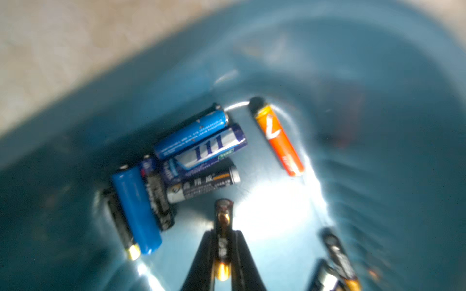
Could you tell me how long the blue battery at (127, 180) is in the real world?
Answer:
1.8 inches.
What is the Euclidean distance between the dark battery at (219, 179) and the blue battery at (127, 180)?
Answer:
1.9 inches.
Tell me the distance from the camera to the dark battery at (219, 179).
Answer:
3.6 inches.
